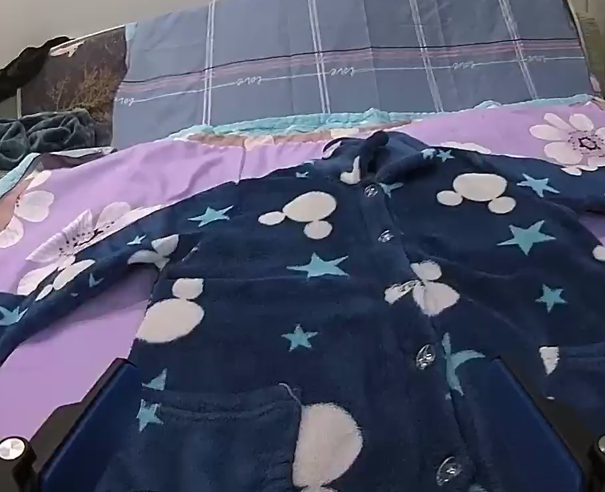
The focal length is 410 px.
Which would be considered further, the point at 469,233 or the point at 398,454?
the point at 469,233

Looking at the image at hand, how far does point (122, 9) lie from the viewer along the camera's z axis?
3.877 ft

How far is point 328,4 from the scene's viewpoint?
1.061 m

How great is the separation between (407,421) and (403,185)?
31.5 centimetres

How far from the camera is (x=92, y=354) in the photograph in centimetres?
31.9

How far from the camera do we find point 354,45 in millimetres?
1050

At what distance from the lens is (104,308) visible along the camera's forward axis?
36.7cm

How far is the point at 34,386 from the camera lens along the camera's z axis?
0.289 metres

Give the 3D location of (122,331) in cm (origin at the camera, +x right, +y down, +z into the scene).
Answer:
(-16.3, 7.7, 34.3)

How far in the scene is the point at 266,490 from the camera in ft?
0.626

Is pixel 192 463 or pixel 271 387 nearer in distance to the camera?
pixel 192 463

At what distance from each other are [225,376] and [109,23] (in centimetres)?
143.9

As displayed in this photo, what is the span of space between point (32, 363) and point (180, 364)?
0.174 m

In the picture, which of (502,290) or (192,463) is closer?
(192,463)

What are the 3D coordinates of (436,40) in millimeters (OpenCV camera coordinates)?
(389, -604, 1055)

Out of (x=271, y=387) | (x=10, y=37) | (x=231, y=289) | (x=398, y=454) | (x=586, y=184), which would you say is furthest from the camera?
(x=10, y=37)

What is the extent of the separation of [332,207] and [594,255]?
0.908 feet

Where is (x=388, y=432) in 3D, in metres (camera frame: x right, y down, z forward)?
(0.048, 0.104, 0.210)

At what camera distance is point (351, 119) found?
0.988m

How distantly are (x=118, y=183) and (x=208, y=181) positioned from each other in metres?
0.176

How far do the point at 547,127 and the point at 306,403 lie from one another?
755 millimetres

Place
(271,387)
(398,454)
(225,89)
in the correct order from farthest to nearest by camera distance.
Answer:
(225,89) > (271,387) > (398,454)

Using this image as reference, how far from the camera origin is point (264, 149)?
0.885 metres
